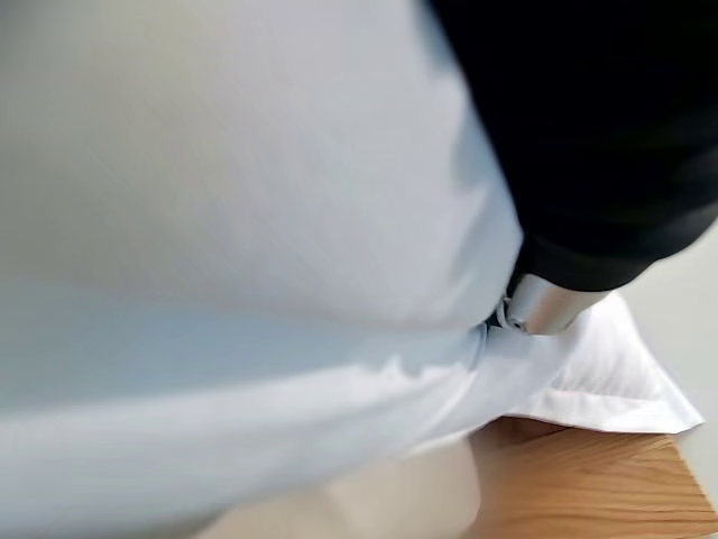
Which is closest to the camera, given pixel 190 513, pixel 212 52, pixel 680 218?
pixel 212 52

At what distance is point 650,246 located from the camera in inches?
2.73

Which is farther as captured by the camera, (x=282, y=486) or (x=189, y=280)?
(x=282, y=486)

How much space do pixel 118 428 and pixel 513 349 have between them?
4.17 inches

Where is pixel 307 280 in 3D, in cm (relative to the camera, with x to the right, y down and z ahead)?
(-1.1, -0.2, 6.7)

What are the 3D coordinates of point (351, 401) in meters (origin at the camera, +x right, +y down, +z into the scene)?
(-0.004, 0.027, 0.084)

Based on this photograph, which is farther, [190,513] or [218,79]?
[190,513]

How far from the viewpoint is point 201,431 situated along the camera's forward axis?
0.234 ft

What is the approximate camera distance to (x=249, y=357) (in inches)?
2.66

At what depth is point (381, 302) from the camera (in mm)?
71

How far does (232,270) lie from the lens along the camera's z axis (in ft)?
0.20

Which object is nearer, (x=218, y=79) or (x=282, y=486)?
(x=218, y=79)

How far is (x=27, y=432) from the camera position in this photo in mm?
58

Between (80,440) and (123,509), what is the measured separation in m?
0.03

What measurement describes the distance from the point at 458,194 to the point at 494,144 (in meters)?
0.01

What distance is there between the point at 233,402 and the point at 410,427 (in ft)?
0.18

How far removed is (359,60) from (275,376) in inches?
2.27

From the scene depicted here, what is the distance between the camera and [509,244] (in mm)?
78

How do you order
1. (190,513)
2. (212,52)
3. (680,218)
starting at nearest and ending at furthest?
(212,52), (680,218), (190,513)

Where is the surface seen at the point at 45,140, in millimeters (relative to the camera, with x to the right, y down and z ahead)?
(-41, -19, 44)

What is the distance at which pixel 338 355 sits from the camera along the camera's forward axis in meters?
0.08

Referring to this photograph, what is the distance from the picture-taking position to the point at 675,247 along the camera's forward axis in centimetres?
7.0
